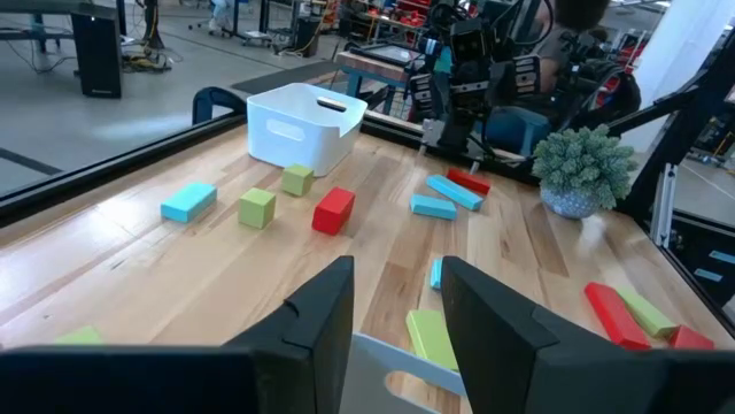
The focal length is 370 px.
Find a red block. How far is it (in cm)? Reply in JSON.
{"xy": [624, 331], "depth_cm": 35.4}
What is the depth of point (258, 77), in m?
4.144
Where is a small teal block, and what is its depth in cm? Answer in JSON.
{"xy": [187, 202], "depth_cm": 37.8}
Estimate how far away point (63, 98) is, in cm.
274.0
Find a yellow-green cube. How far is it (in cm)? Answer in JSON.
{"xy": [256, 200], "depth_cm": 38.7}
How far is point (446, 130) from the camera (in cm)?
71.7
